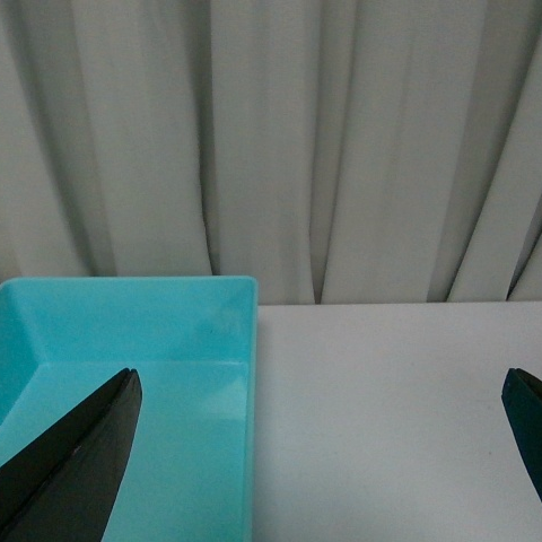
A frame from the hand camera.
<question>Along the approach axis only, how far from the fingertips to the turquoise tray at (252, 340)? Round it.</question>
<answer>8 in.</answer>
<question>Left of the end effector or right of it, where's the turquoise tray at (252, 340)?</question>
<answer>Left.</answer>
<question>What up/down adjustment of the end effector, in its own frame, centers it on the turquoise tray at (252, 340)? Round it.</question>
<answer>6 in down.</answer>
